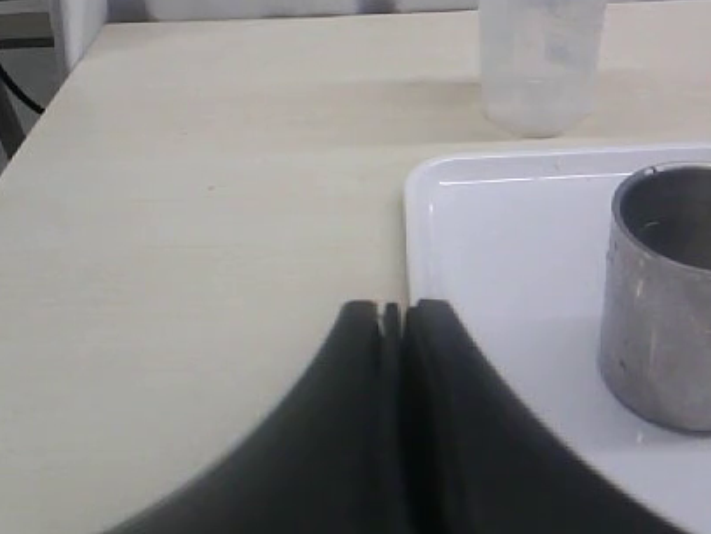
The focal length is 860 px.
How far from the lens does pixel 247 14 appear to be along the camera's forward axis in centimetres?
66.7

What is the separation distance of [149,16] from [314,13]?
13.1cm

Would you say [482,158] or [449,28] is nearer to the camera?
[482,158]

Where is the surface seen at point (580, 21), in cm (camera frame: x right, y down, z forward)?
(12.4, -13.5, 46.0)

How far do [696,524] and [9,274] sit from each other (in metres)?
0.332

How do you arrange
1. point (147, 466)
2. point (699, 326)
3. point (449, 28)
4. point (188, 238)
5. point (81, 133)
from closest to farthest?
point (699, 326) → point (147, 466) → point (188, 238) → point (81, 133) → point (449, 28)

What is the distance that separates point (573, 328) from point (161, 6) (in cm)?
44.7

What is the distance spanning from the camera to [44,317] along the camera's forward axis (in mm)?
417

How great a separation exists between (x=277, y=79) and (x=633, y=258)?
34.5cm

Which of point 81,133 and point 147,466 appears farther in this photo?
point 81,133

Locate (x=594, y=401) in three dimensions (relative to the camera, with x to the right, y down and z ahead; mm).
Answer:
(96, 54, 349)

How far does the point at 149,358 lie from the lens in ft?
1.282

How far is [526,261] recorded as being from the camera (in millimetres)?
418

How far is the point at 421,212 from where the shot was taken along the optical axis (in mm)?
448

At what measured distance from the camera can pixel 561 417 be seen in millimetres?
344

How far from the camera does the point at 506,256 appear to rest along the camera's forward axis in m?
0.422

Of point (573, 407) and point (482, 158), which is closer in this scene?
point (573, 407)

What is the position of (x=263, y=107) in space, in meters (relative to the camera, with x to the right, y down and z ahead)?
(-0.060, -0.104, 0.558)

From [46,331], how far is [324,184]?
0.162 m

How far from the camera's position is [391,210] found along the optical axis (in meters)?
0.460

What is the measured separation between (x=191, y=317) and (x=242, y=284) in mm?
30

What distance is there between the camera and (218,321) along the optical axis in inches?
15.93

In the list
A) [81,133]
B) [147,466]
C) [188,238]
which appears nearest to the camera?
[147,466]
